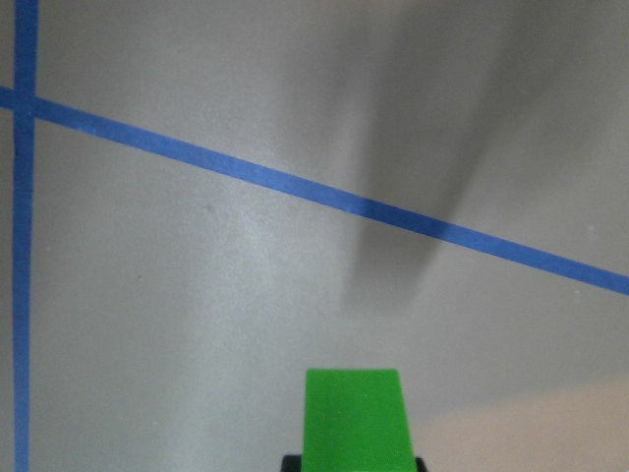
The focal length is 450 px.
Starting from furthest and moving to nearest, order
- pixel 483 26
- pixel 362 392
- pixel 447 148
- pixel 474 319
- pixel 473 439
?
1. pixel 473 439
2. pixel 474 319
3. pixel 447 148
4. pixel 483 26
5. pixel 362 392

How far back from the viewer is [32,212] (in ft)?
0.767

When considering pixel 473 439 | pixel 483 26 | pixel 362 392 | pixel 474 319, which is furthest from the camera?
pixel 473 439

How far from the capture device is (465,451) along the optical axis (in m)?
0.301

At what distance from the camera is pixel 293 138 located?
0.213m

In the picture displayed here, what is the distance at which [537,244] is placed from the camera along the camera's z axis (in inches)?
9.15

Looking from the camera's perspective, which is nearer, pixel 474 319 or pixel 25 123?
pixel 25 123

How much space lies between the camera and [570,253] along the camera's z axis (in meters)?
0.234

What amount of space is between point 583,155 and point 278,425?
234mm

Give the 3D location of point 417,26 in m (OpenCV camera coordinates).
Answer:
(0.042, -0.087, 0.190)

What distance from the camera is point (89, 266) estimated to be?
247 millimetres

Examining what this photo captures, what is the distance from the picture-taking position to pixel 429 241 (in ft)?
0.770

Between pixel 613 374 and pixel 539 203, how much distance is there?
128 millimetres

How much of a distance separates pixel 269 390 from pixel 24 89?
208 mm

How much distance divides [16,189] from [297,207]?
0.465 ft

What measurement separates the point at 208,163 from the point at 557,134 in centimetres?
16.3

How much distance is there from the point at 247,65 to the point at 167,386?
199 millimetres

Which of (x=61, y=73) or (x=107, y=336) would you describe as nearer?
(x=61, y=73)

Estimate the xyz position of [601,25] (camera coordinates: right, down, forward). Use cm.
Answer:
(11.8, -8.7, 18.7)

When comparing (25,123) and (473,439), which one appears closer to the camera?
(25,123)

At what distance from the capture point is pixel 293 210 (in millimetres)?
230

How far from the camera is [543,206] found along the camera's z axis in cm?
22.4

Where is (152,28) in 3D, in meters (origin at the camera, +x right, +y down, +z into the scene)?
(-0.069, -0.088, 0.193)
